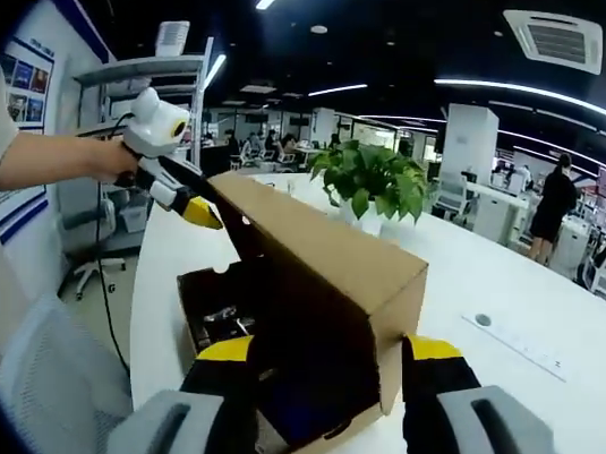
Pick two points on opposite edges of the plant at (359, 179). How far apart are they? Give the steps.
True size ≈ 34.3 cm
Edges: (310, 167), (424, 196)
Apparent size = √((424 - 310)² + (196 - 167)²) = 118 px
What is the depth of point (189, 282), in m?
0.313
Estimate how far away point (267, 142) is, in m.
5.843
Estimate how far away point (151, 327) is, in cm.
29.3
